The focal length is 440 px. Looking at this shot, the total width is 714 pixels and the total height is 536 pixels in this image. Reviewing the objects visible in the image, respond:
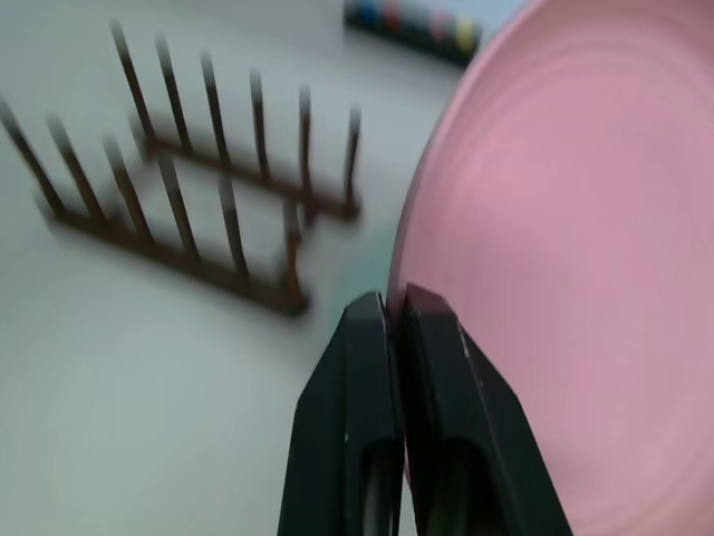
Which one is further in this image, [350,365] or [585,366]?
[585,366]

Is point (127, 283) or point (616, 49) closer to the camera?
point (616, 49)

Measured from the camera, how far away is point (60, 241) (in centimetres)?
29.9

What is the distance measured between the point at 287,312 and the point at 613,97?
21.0 centimetres

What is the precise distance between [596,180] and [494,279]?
0.163 feet

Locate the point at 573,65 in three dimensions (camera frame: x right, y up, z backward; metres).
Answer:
(0.065, 0.060, -0.128)

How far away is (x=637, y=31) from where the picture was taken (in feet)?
0.440

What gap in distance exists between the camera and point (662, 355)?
14.7 cm

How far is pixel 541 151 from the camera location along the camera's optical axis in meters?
0.129

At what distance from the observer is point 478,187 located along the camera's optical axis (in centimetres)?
12.1

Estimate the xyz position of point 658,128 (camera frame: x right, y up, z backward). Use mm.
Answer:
(101, 46, -143)

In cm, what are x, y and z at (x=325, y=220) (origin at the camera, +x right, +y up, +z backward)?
(-2.1, 3.6, -33.8)

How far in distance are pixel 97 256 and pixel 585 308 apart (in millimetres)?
295

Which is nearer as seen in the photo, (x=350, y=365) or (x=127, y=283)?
(x=350, y=365)

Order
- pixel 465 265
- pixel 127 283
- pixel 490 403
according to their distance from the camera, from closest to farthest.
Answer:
1. pixel 490 403
2. pixel 465 265
3. pixel 127 283

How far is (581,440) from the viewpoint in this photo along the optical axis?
13.6 cm

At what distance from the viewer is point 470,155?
118 millimetres

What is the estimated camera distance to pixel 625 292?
14.0 centimetres

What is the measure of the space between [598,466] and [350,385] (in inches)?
4.58

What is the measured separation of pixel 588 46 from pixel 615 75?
15 mm

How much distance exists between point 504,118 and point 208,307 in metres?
0.225

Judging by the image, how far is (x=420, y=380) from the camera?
2.80 inches

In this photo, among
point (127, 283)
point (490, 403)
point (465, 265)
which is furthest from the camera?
point (127, 283)
